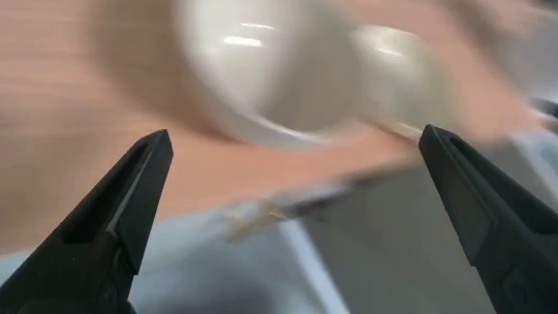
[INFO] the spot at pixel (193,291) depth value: 91.7 cm.
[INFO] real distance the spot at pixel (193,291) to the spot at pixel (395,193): 59.4 cm.
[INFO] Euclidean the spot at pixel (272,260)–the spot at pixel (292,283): 9.8 cm.
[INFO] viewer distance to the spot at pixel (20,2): 20.4 cm.
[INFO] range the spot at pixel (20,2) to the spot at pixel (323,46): 20.8 cm.
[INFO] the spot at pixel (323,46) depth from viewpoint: 26.8 cm.
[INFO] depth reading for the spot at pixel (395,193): 73.1 cm.
